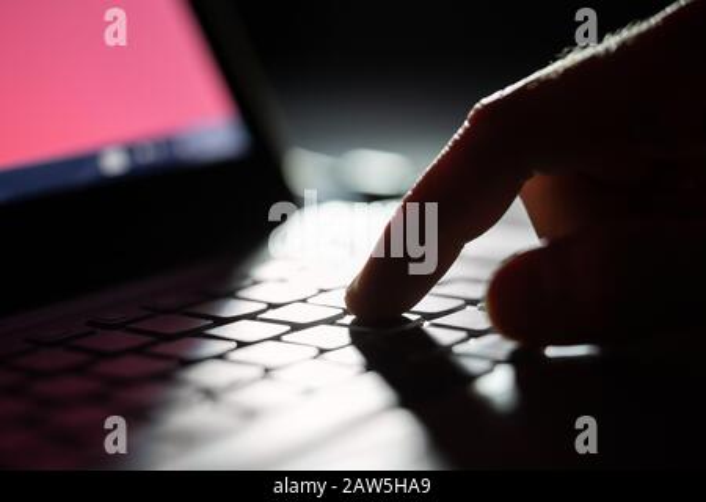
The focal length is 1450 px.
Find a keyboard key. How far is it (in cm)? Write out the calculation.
Pixel: (152, 397)
Endpoints: (110, 400), (203, 394)
Apparent size = √((203 - 110)² + (400 - 394)²) = 93 px
Real size ≈ 2.0 cm
Depth = focal length · real size / apparent size = 1450 · 2.0 / 93 = 31.2 cm
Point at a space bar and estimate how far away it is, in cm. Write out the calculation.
Pixel: (292, 427)
Endpoints: (157, 468), (389, 389)
Apparent size = √((389 - 157)² + (468 - 389)²) = 245 px
Real size ≈ 5.0 cm
Depth = focal length · real size / apparent size = 1450 · 5.0 / 245 = 29.6 cm
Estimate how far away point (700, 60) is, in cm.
35.6
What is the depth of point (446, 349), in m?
0.339
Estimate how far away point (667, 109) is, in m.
0.354
